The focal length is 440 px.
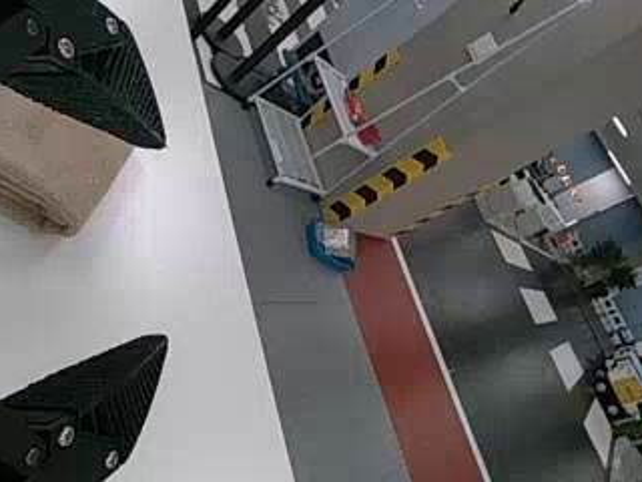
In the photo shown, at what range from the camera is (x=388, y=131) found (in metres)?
2.36

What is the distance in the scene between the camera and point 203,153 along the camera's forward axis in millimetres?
641

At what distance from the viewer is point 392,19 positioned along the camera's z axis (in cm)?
242.8

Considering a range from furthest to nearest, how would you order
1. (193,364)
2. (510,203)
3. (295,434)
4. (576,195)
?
1. (576,195)
2. (510,203)
3. (295,434)
4. (193,364)

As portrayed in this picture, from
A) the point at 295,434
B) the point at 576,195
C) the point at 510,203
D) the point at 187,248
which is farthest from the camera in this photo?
the point at 576,195

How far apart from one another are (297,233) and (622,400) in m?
7.69

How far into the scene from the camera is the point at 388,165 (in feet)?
7.68

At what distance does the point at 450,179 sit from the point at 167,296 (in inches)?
88.78

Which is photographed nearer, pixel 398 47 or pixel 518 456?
pixel 398 47

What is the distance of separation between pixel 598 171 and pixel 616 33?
10.73 metres

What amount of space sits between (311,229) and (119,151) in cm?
185.4

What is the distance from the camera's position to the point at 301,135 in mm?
2656

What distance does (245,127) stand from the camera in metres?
2.36

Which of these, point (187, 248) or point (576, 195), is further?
point (576, 195)

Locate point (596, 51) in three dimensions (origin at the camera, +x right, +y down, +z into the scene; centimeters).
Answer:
(116.3, -80.0, 178.8)

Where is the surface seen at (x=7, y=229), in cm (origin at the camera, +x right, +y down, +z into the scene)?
(-27.2, -1.0, 38.1)

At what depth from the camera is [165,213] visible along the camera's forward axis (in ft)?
1.75

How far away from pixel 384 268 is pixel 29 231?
2632 mm

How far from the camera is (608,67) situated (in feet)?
6.26

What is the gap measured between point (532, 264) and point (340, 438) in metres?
7.55

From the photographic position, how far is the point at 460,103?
83.87 inches

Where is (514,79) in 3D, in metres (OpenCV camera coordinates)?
(0.899, -0.751, 1.988)

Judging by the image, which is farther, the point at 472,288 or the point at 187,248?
the point at 472,288
